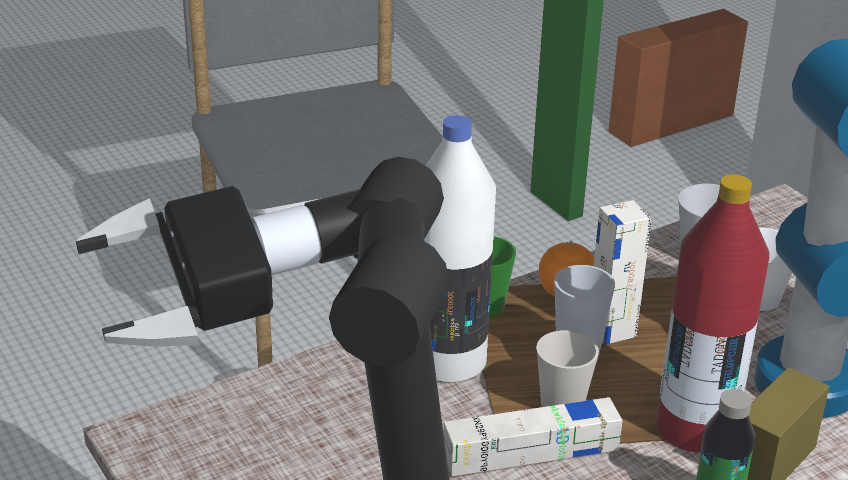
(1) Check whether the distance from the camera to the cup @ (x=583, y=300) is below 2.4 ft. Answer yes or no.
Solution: No
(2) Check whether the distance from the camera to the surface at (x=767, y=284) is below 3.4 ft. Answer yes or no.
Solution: No
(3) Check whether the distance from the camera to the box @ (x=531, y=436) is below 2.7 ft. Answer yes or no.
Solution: No
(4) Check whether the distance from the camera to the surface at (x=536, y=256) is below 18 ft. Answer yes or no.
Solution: Yes
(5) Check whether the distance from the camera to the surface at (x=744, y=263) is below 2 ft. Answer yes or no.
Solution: No
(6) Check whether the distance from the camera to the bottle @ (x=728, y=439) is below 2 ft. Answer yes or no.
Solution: No
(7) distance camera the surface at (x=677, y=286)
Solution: 4.7 ft
